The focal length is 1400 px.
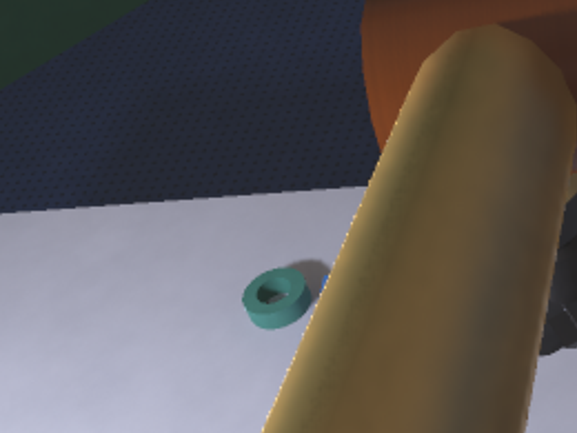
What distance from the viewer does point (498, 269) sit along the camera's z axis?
0.45 metres

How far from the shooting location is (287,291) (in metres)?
1.25

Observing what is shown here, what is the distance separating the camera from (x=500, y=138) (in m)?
0.52

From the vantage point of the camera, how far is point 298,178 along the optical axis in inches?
112.54

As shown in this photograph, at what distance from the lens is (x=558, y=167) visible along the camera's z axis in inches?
21.46

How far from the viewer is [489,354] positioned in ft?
1.37

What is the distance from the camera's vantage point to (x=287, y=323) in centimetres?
121.9

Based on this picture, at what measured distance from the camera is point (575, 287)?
0.79m

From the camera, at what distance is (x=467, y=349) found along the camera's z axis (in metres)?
0.41
